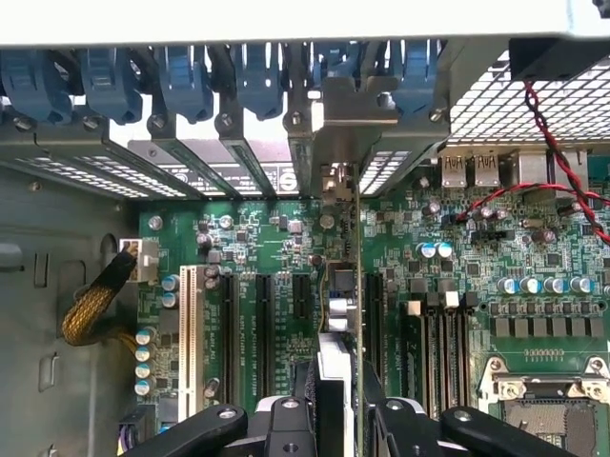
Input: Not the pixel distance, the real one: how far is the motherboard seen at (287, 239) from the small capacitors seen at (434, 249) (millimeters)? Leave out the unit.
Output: 83
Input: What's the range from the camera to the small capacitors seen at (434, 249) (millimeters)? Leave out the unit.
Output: 208
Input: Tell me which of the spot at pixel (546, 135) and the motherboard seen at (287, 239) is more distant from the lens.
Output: motherboard seen at (287, 239)
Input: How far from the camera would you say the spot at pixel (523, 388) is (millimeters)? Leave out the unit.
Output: 205
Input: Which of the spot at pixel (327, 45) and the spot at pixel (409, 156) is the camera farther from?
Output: spot at pixel (409, 156)
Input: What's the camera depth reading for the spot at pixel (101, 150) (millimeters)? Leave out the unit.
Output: 118
